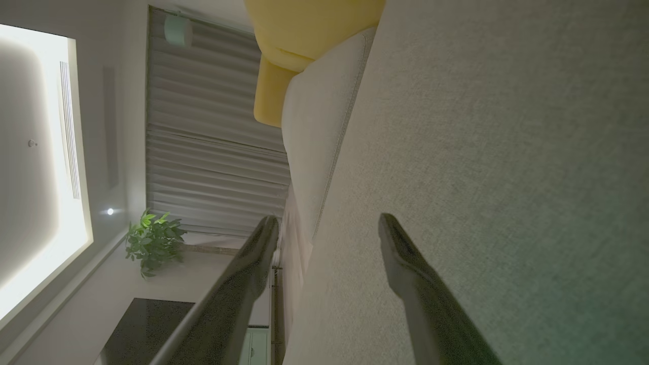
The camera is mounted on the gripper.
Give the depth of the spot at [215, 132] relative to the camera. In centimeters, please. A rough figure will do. Approximately 348 cm.
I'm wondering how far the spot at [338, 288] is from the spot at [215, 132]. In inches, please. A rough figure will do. Approximately 147 in.
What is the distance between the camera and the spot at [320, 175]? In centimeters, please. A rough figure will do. 62 cm or so.
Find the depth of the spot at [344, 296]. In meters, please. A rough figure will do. Close to 0.26 m.
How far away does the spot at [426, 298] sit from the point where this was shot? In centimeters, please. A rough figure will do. It's about 7 cm away.
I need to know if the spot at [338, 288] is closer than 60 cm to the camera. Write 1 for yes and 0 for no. 1
